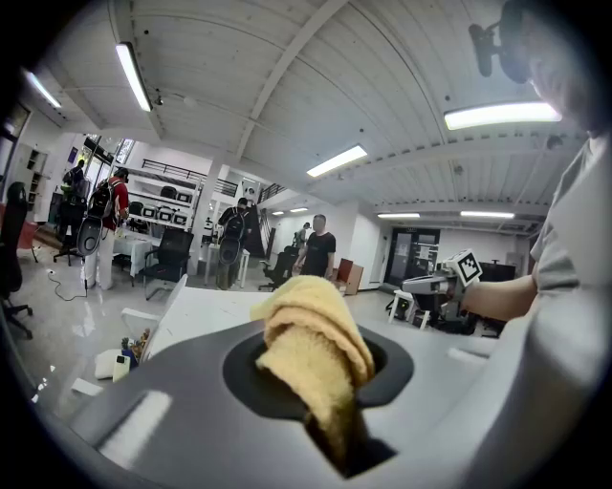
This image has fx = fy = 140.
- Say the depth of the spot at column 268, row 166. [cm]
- The camera is 329.6 cm from the spot at column 268, row 166.
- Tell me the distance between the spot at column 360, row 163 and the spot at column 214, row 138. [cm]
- Around 301.1 cm.
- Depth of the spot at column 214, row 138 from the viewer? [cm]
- Maybe 227.1 cm.
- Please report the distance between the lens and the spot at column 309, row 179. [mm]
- Somewhere near 3614 mm.
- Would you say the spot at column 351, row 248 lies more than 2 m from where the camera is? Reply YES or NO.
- YES
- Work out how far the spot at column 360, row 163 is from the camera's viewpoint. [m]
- Estimated at 2.449 m.
